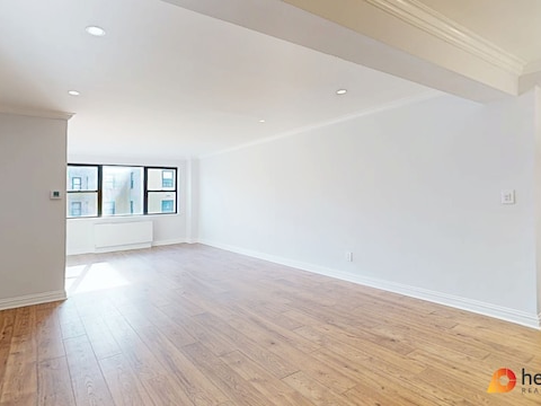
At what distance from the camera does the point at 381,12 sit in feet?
5.99

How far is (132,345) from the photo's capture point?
2.57 meters

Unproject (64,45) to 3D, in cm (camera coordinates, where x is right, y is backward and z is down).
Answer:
(-143, -222, -109)

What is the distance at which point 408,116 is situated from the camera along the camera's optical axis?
3727 mm

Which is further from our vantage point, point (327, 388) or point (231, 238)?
point (231, 238)

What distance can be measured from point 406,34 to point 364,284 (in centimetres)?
309

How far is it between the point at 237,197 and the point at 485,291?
4.72 m

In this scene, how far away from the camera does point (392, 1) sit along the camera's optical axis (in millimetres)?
1831

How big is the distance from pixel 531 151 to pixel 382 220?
161cm

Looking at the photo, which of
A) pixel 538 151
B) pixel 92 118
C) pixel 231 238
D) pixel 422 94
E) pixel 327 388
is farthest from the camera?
pixel 231 238

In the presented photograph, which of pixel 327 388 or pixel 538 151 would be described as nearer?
pixel 327 388

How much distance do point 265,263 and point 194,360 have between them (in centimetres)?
341

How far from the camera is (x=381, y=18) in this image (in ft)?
6.01

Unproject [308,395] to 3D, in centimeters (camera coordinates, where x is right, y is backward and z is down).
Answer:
(22, -192, 114)

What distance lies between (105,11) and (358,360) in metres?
2.76

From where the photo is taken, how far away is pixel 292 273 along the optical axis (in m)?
4.93

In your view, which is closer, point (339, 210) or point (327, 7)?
point (327, 7)

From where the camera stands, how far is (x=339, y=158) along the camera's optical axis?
4549 millimetres

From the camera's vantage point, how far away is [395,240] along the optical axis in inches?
154

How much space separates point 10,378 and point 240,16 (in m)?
2.63

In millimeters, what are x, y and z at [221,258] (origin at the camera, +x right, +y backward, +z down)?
(-931, -6140, 1061)

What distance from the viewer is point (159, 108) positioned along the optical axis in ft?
12.5

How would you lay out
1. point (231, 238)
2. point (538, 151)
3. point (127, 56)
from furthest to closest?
1. point (231, 238)
2. point (538, 151)
3. point (127, 56)
